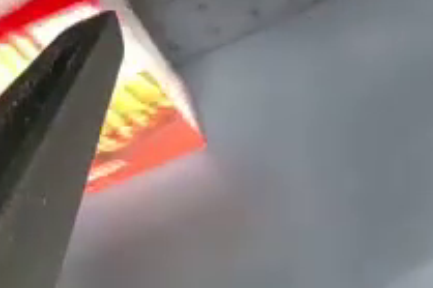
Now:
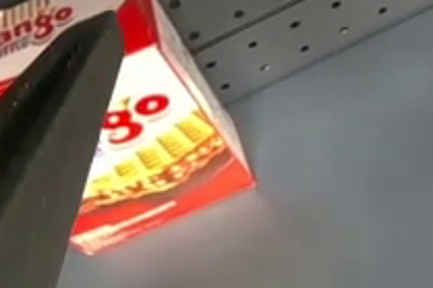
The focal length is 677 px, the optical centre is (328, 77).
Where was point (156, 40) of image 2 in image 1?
[98, 0]
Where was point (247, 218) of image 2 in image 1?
[196, 178]
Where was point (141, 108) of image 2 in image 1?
hidden
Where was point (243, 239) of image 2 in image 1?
[192, 198]
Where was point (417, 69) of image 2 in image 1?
[364, 32]
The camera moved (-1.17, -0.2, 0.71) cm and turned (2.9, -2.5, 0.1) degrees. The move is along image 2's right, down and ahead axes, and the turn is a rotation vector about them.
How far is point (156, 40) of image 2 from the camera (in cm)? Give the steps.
Match in image 1: (98, 0)
Lens distortion: small
With the camera's turn undone = (98, 0) rotated by (-2.9, 2.5, -0.1) degrees = (131, 36)
Parallax in x = 131 - 156 = -25 px
Pixels from centre = 131 - 328 = -197 px
Depth = (focal length * move right - pixels from centre * move ahead) / parallax = (677 * (-1.17) - (-197) * 0.71) / (-25) = (-792.09 - (-139.87)) / (-25) = -652.22 / (-25) = 26.1 cm
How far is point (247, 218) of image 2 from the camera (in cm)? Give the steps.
Match in image 1: (196, 178)
Lens distortion: small
With the camera's turn undone = (196, 178) rotated by (-2.9, 2.5, -0.1) degrees = (226, 213)
Parallax in x = 226 - 247 = -21 px
Pixels from centre = 226 - 328 = -102 px
Depth = (focal length * move right - pixels from centre * move ahead) / parallax = (677 * (-1.17) - (-102) * 0.71) / (-21) = (-792.09 - (-72.42)) / (-21) = -719.67 / (-21) = 34.3 cm
